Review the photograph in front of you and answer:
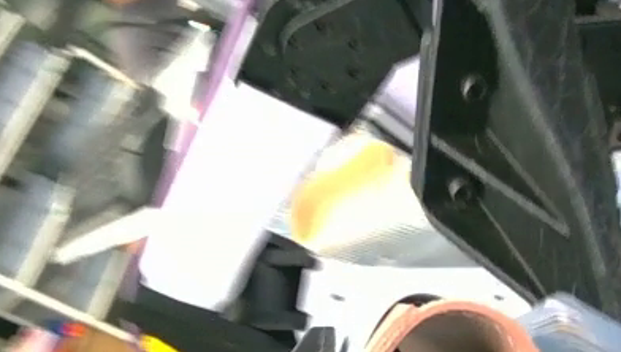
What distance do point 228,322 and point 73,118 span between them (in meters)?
4.009

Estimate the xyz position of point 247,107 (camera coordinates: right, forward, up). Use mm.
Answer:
(-27, 310, 29)

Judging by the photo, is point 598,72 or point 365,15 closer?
point 598,72

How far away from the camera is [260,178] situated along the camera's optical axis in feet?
1.112

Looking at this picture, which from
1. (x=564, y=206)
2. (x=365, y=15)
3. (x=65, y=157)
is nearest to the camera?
(x=564, y=206)

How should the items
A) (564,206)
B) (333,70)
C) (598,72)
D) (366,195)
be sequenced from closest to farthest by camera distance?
(564,206), (598,72), (333,70), (366,195)

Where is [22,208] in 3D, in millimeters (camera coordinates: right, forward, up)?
(-1566, 3864, -187)

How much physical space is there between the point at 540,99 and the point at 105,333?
12.136ft

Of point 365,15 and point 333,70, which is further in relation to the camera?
point 333,70

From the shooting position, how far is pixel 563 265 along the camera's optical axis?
0.148 m

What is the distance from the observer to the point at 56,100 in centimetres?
415.7

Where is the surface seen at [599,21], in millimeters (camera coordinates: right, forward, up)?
(76, 180, 40)

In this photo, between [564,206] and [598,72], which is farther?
[598,72]

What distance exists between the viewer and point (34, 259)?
363.6 cm

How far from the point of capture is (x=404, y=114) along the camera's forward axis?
0.759m

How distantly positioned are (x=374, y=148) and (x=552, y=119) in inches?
29.01

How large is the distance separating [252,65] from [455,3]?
0.144m

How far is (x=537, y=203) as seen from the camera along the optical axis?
0.505 ft

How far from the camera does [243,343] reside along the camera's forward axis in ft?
1.389

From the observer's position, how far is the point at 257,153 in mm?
328

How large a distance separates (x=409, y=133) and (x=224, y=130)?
472 millimetres

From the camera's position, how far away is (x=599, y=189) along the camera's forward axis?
13.8 centimetres

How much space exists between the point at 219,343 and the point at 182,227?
91mm
